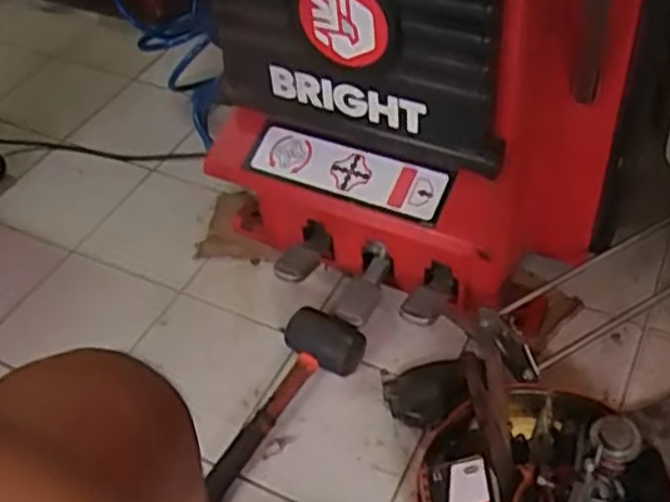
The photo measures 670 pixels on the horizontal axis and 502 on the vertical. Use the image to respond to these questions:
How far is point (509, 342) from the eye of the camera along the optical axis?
88.9 centimetres

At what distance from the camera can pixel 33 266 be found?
1.167 metres

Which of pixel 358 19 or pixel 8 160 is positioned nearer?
pixel 358 19

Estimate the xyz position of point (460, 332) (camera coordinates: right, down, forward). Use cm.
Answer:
(16.2, 10.4, 101.2)

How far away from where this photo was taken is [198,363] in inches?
41.32

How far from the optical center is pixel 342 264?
109.6 centimetres

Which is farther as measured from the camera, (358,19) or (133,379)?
(358,19)

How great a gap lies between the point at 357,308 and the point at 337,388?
116mm

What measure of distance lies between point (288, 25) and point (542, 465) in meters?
0.543

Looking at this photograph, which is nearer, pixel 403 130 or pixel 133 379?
pixel 133 379

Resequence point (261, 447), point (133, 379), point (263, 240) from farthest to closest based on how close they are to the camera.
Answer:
point (263, 240) > point (261, 447) > point (133, 379)

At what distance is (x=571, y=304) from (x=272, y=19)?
53.9cm

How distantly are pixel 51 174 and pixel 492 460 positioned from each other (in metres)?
0.885

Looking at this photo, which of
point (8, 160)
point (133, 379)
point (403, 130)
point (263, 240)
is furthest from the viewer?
point (8, 160)

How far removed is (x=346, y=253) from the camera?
3.526 feet

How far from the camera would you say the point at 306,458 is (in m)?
0.926

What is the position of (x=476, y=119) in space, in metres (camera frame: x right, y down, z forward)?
(0.144, -0.133, 0.784)

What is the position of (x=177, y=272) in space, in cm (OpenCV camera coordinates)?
(-22.6, 3.0, 113.5)

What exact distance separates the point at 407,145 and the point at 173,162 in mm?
562

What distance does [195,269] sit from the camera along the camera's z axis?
3.708 ft

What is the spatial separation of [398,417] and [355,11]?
0.473 metres

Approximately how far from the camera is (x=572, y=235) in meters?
0.968

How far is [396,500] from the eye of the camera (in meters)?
0.882
